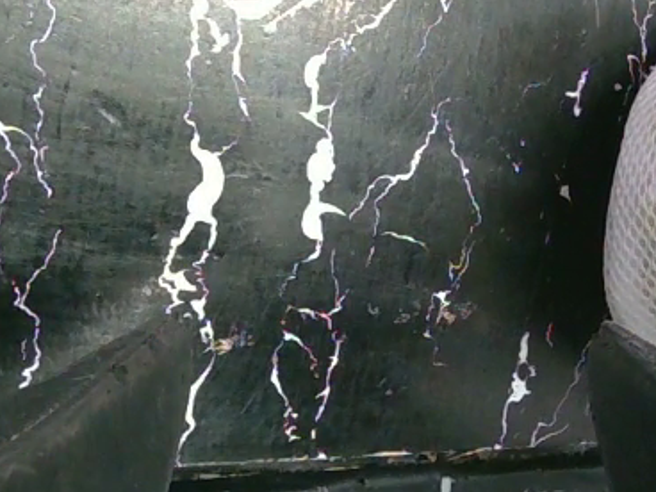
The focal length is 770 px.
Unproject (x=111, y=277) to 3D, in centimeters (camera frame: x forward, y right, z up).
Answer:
(20.1, -5.4, -0.8)

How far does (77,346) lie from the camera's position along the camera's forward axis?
201 mm

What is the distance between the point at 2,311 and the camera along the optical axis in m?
0.191

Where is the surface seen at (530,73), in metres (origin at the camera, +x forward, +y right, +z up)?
(0.249, 0.067, 0.057)

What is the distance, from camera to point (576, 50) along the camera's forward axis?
0.256 metres

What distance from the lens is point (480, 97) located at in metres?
0.241

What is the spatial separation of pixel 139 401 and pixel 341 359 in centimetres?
11.8

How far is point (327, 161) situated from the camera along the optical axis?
0.221 meters

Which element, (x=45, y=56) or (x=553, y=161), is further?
(x=553, y=161)

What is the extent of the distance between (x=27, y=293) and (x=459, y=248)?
129mm

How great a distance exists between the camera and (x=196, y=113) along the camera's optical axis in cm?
20.1

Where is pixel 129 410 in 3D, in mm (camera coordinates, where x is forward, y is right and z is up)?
(121, -30, -25)

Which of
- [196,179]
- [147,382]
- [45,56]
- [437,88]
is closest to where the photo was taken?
[147,382]

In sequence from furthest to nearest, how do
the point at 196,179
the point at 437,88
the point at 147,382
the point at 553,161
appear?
1. the point at 553,161
2. the point at 437,88
3. the point at 196,179
4. the point at 147,382

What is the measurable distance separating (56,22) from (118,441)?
0.108 m

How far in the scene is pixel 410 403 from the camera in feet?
0.836

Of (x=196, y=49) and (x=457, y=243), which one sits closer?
(x=196, y=49)

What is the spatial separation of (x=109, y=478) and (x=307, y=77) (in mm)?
131

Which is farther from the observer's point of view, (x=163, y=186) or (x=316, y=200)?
(x=316, y=200)

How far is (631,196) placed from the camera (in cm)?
23.7

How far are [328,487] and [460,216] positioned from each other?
0.320ft

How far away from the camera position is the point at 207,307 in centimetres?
21.4

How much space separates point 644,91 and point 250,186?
0.133m
